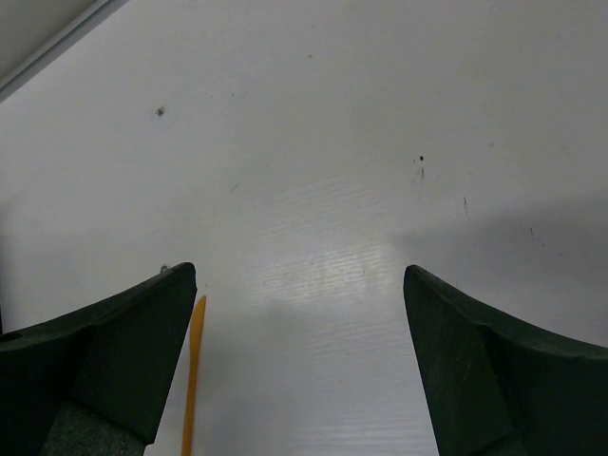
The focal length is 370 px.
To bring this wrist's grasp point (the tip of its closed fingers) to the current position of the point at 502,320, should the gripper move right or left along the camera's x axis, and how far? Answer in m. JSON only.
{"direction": "right", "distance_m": 0.051}

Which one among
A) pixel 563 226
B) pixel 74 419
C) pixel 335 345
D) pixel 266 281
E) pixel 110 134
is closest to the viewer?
pixel 74 419

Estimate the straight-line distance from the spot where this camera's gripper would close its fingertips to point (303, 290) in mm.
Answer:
163

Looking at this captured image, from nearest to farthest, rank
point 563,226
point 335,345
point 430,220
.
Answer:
point 563,226, point 430,220, point 335,345

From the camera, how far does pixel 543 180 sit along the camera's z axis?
0.770 ft

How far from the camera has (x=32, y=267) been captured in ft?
1.594

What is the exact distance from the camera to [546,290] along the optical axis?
0.233m

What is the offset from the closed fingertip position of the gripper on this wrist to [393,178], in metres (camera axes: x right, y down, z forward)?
(0.066, -0.054, 0.129)

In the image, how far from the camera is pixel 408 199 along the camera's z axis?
27.3cm

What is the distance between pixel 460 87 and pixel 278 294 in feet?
0.698

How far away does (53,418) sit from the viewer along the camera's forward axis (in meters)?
0.070

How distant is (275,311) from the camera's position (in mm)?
321

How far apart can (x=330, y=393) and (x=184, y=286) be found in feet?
0.666

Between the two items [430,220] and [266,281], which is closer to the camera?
[430,220]

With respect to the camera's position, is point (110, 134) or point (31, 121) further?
point (31, 121)

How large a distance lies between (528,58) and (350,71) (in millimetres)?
125

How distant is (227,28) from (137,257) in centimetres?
25.1

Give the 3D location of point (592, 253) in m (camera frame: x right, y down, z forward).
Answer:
(0.169, 0.017, 0.222)

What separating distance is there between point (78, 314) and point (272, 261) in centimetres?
23.2

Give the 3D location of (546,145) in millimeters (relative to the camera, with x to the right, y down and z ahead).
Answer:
(149, -51, 235)

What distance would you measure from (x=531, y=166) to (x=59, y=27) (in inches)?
23.06

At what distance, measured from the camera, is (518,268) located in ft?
0.788

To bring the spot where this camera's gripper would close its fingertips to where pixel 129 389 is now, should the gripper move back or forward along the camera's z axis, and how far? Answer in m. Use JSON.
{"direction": "back", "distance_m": 0.051}

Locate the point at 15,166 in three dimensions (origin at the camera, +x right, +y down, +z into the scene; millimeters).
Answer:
(-412, -81, 512)

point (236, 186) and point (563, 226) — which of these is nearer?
point (563, 226)

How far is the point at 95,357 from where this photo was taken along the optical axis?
8.2cm

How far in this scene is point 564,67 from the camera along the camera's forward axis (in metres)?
0.232
